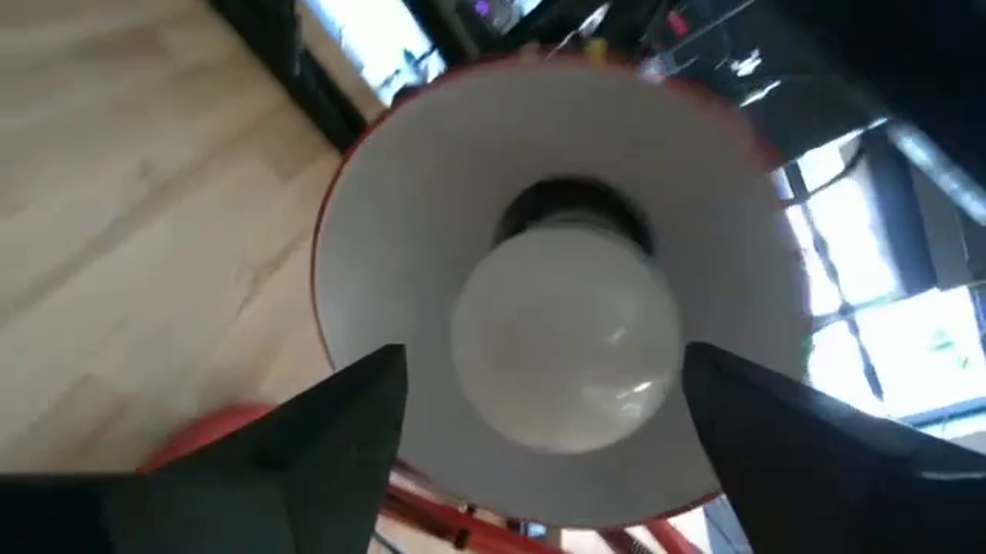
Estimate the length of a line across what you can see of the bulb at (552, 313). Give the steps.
Real size ≈ 5.4 cm
Edge pixels: (515, 237), (617, 442)
Size in the image = √((617 - 515)² + (442 - 237)²) = 229 px
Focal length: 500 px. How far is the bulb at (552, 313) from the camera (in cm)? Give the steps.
Distance from the camera = focal length × real size / size in the image = 500 × 5.4 / 229 = 11.8 cm
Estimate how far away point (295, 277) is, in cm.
45.1
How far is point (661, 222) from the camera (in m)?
0.14
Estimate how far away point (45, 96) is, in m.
0.33
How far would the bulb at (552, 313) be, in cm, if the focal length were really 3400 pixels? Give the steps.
Distance from the camera = focal length × real size / size in the image = 3400 × 5.4 / 229 = 80.2 cm
